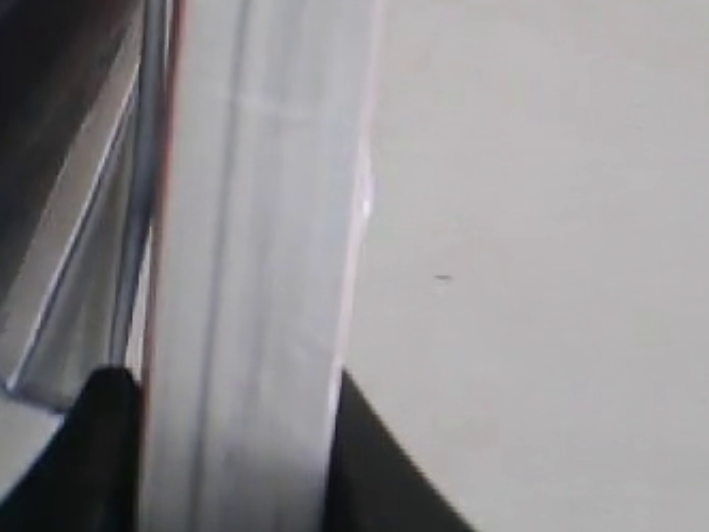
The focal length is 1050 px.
How far does the camera sit from the point at (178, 394)?
A: 8.6 cm
B: 4.0 cm
=> A: 8.6 cm
Of the two, the point at (494, 310) and the point at (193, 116), which is closest to the camera?
A: the point at (193, 116)
B: the point at (494, 310)
=> A: the point at (193, 116)
Camera-to-point at (186, 509) range?
A: 8.7 cm
B: 2.5 cm
C: 1.3 cm
D: 4.6 cm
=> A: 8.7 cm
I want to know how far the point at (109, 456) is from the camera.
A: 19.9 cm
B: 9.2 cm
=> B: 9.2 cm
I want to know how far the point at (289, 248) is from the camera.
A: 8.6 cm
B: 13.7 cm
=> A: 8.6 cm
